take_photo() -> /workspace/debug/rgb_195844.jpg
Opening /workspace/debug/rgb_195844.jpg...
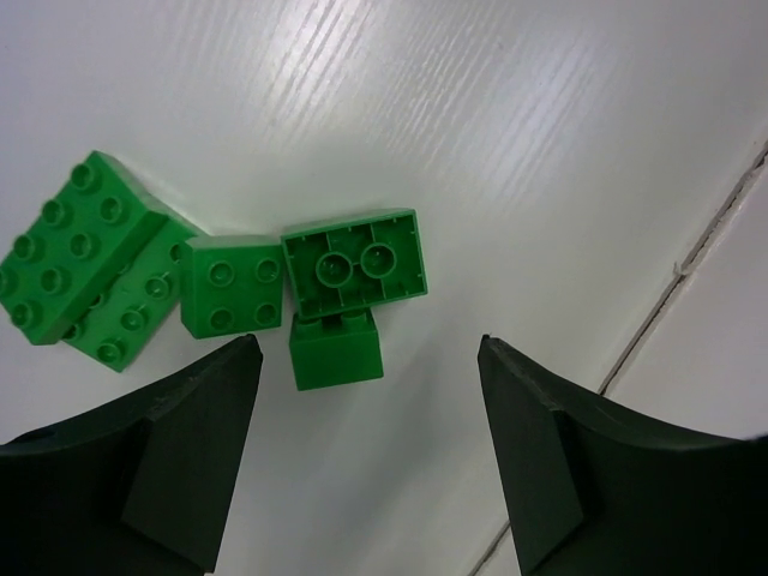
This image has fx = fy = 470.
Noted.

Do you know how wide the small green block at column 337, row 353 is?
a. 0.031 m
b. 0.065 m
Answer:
a
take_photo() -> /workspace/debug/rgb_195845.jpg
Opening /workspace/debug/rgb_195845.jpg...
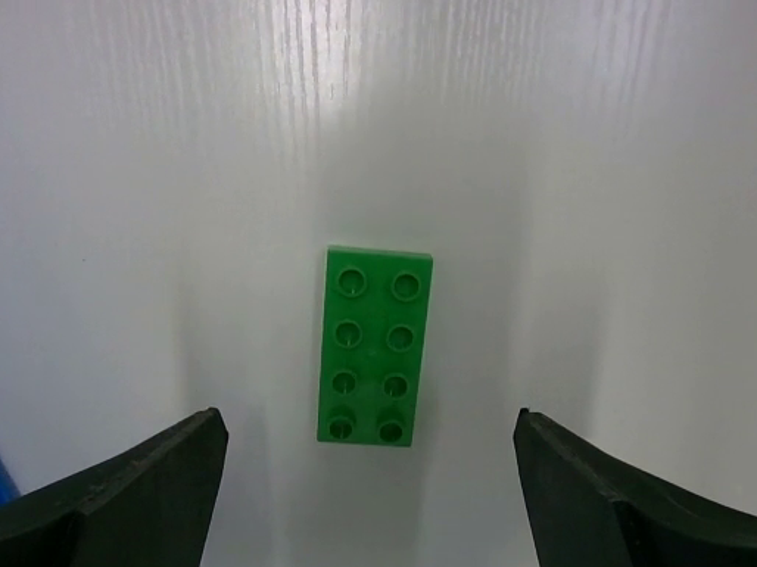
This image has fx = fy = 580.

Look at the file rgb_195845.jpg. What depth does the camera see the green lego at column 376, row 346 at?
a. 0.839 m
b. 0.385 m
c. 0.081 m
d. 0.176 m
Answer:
d
